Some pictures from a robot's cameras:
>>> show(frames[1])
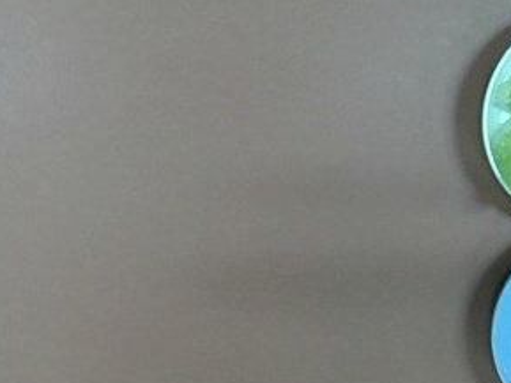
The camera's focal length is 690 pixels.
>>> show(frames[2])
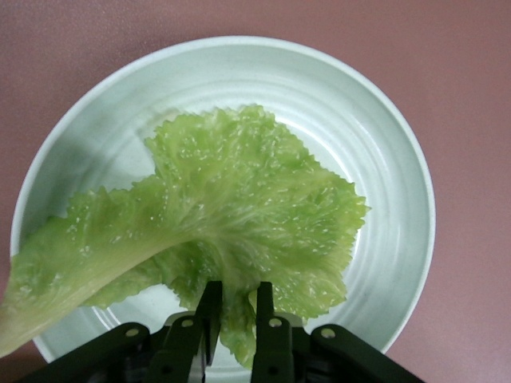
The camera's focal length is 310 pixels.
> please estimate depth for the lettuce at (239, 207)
About 13.9 centimetres
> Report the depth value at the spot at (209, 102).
About 14.2 centimetres
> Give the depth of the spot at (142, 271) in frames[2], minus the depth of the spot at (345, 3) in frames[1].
-50.5 centimetres
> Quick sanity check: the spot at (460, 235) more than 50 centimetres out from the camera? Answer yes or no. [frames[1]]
Yes
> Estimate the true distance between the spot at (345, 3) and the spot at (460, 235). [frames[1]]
About 24.4 centimetres
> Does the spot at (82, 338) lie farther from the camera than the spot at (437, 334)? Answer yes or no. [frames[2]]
No
